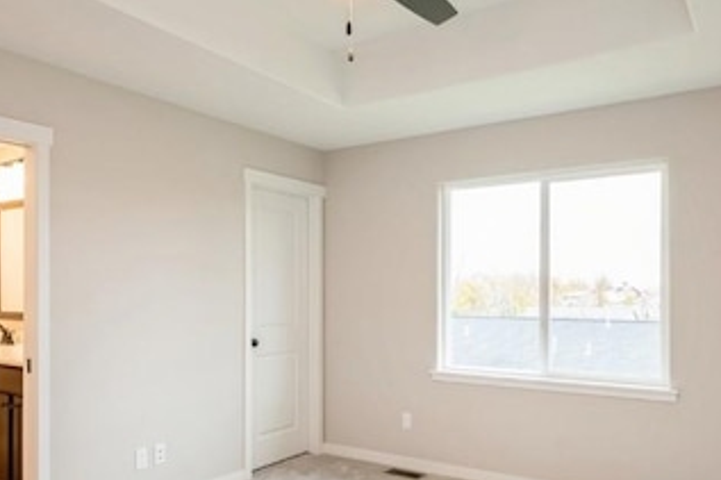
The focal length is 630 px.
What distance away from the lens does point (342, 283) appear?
16.1 ft

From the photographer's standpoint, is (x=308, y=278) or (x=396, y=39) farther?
(x=308, y=278)

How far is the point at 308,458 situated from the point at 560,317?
2194 millimetres

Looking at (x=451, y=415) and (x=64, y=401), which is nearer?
(x=64, y=401)

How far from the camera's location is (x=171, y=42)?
116 inches

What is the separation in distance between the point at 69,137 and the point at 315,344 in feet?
7.80

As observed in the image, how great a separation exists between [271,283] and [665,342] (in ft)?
8.86

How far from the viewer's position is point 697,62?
10.4 ft

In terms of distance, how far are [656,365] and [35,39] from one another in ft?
12.1

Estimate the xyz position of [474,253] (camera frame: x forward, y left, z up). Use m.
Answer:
(4.44, -0.81, -0.11)

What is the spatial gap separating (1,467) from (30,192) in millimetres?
1746

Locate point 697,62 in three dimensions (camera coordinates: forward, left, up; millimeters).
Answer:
(3163, -1674, 865)

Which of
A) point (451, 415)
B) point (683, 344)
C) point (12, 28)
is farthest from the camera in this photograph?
point (451, 415)

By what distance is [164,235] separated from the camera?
12.4 feet

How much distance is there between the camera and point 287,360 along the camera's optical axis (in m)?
4.78

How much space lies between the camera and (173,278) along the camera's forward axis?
381 centimetres

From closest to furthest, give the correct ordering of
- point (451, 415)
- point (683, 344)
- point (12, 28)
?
point (12, 28)
point (683, 344)
point (451, 415)

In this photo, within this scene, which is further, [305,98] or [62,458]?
[305,98]

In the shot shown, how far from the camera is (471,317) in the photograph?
4414mm

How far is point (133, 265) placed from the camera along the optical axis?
11.8 feet

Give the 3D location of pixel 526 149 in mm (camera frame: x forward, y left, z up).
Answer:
(4169, -1097, 579)

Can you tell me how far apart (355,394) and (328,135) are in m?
1.96

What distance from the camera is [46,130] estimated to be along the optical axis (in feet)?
10.5
